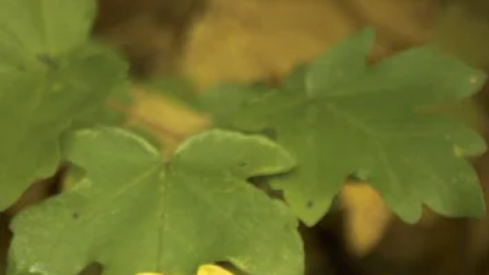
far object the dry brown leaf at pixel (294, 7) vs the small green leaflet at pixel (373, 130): the dry brown leaf
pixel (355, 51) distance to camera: 10 inches
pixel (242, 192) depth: 9 inches
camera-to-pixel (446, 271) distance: 14 inches
